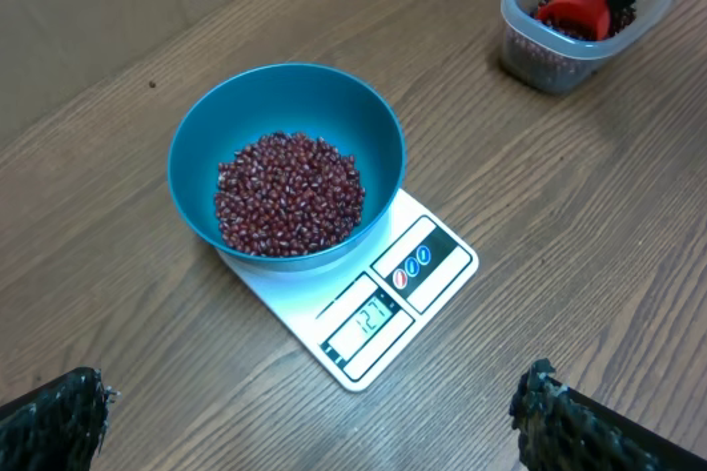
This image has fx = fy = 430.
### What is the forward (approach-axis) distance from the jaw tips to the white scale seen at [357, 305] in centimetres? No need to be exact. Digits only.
21

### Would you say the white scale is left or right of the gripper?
right

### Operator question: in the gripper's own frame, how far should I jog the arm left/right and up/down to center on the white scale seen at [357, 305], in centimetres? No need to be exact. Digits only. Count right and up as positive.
(3, -12)

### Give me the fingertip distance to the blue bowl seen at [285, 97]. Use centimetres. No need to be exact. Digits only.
31

